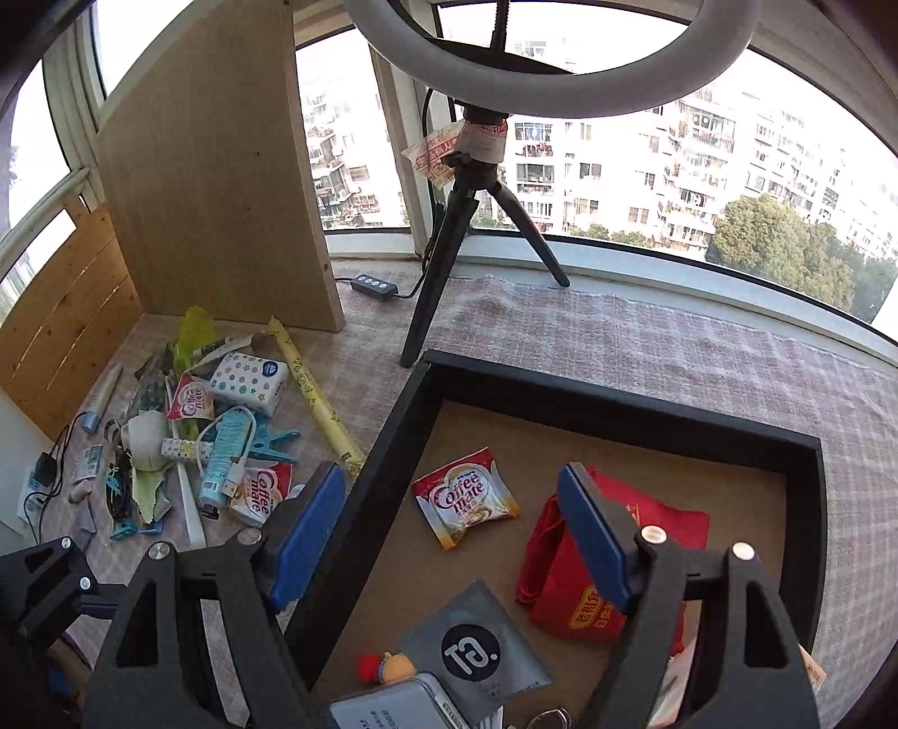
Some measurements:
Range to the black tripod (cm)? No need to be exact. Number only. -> 26
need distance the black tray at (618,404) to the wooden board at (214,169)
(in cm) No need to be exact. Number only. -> 44
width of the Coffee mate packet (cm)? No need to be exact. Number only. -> 6
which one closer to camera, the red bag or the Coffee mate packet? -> red bag
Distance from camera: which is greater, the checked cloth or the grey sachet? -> checked cloth
